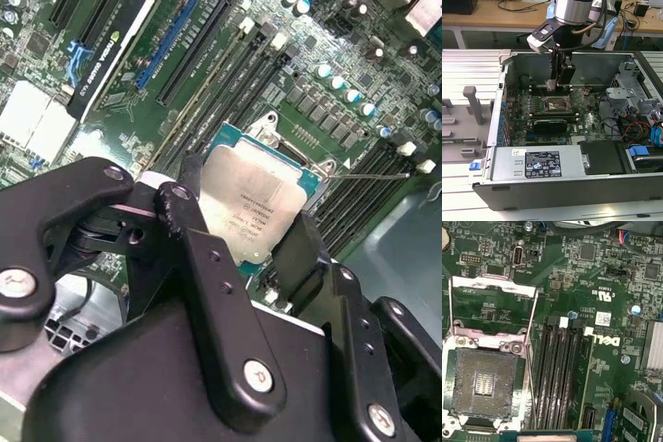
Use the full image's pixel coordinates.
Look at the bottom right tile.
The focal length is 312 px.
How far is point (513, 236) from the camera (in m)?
0.255
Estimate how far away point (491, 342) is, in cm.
25.8
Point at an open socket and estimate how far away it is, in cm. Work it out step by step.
Location: (480, 385)
Endpoints: (442, 354), (529, 361)
Apparent span = sqrt((529 - 442)^2 + (361 - 354)^2) = 87 px
Physical span ≈ 7.4 cm
Distance from the camera = focal length * physical span / apparent span = 312 * 7.4 / 87 = 26.5 cm
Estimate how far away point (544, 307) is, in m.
0.265
